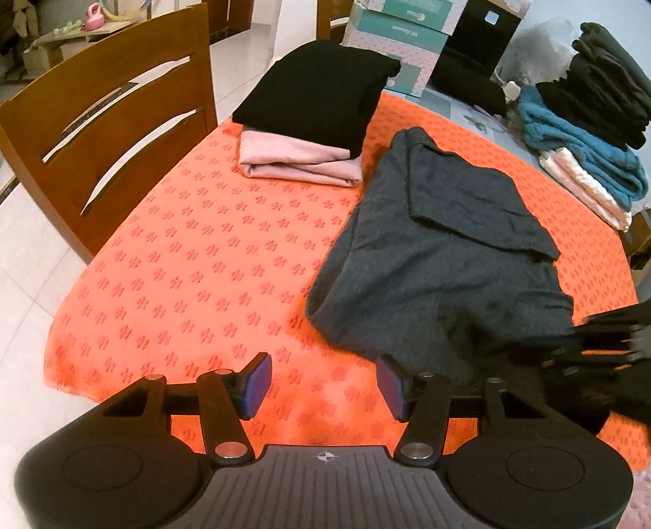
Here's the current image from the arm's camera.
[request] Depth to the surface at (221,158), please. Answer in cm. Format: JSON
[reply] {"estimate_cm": 33}
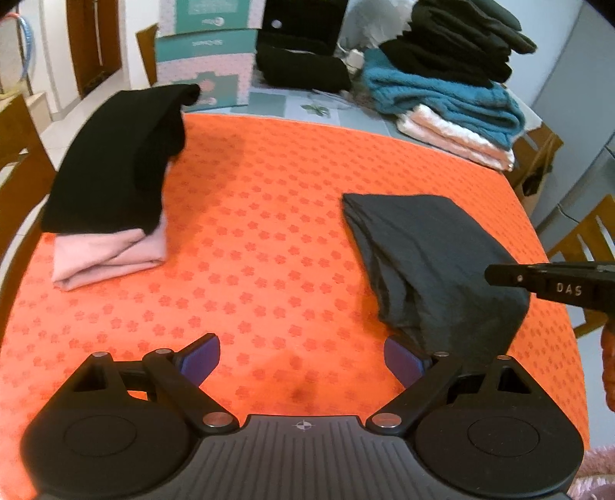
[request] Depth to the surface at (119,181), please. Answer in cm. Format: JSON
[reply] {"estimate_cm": 22}
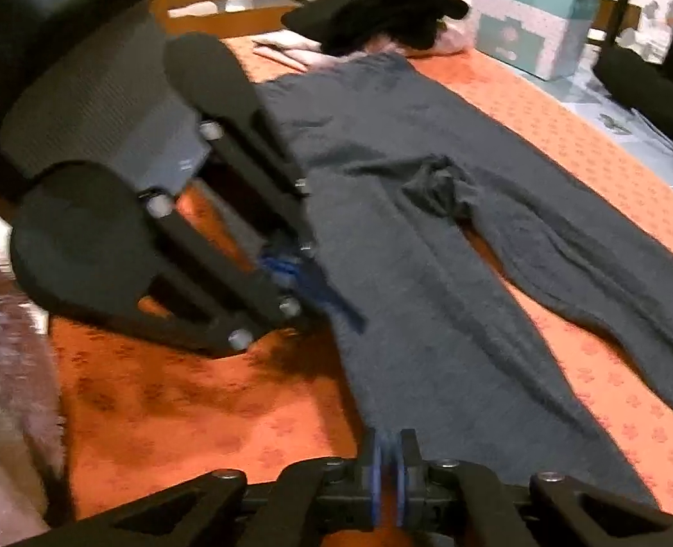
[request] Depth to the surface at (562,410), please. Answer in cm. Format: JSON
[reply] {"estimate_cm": 23}
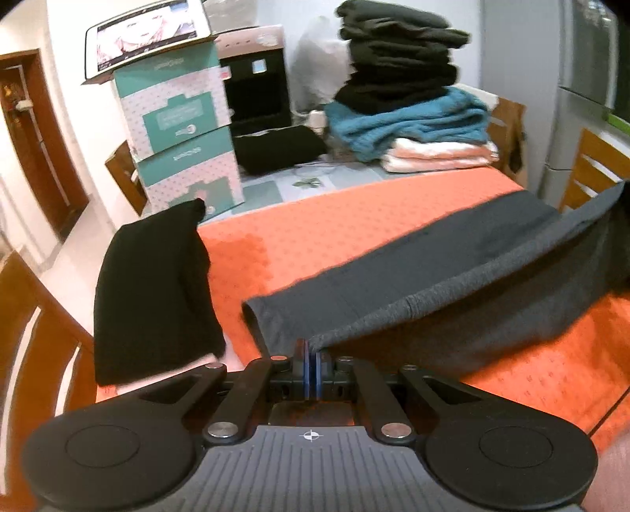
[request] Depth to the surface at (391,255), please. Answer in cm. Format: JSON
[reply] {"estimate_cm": 37}
